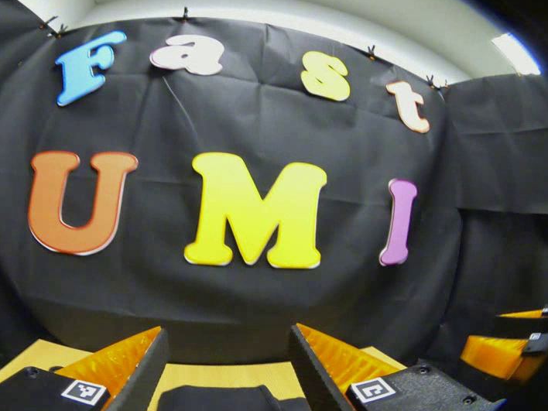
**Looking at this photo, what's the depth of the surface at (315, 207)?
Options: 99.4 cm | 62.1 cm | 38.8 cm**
62.1 cm

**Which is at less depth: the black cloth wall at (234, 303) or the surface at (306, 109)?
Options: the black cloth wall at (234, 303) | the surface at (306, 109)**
the black cloth wall at (234, 303)

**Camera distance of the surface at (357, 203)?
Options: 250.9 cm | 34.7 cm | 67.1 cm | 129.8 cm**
67.1 cm

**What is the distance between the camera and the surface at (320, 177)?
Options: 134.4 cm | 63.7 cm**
63.7 cm

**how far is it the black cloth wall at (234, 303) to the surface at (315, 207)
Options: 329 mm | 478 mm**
329 mm

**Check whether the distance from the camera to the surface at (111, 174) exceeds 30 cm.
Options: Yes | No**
Yes

